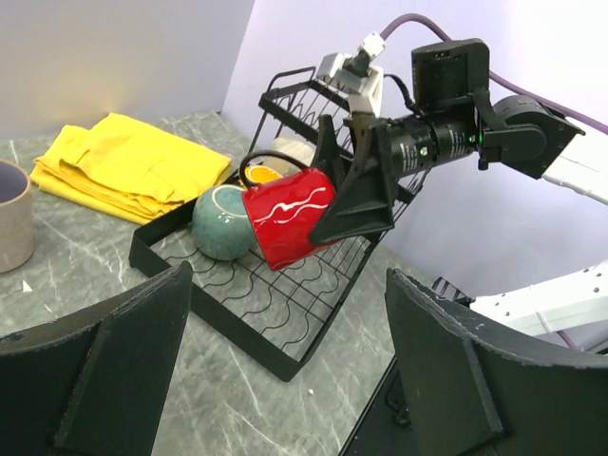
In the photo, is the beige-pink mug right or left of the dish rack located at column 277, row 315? left
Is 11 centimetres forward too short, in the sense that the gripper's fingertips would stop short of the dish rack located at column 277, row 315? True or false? true
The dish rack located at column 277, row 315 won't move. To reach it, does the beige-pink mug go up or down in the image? down
